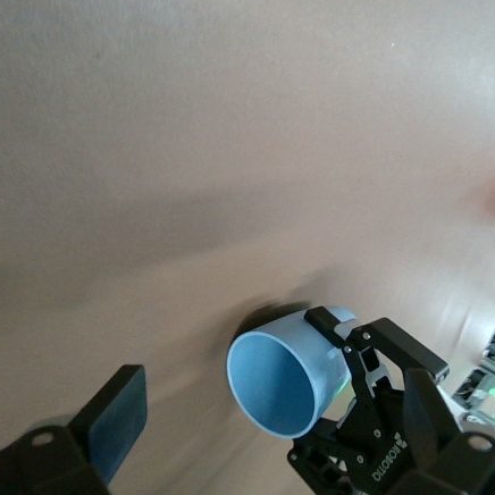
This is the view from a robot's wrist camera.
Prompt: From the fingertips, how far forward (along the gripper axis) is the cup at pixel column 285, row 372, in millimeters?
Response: 190 millimeters

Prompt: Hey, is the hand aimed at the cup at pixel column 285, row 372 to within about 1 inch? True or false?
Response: false

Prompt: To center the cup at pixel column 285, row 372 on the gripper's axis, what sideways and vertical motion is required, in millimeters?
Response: 5 millimeters to the left, 74 millimeters down

